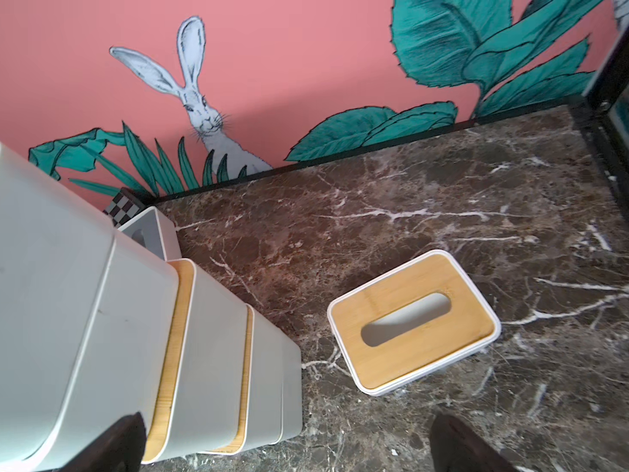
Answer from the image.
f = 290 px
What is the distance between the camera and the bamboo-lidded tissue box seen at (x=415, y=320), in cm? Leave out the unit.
37.3
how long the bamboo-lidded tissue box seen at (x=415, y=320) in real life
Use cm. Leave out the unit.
18.1
